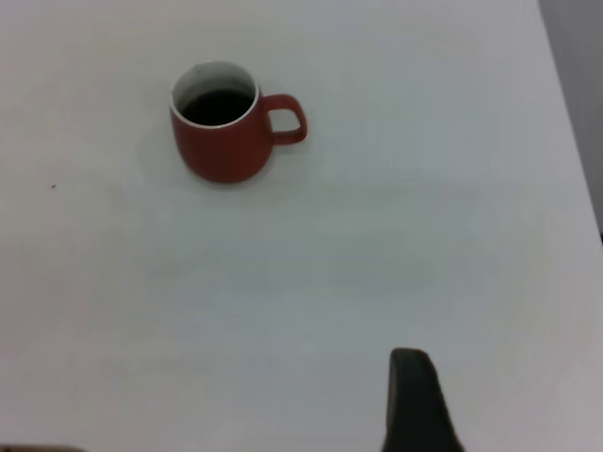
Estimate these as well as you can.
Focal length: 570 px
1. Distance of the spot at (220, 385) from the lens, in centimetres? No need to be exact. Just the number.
48
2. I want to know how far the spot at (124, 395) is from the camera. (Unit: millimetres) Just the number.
477
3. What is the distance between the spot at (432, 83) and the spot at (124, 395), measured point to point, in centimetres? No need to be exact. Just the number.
46
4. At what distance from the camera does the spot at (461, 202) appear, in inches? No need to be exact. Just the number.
22
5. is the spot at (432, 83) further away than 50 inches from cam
no
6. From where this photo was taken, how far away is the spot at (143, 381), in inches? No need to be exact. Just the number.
19
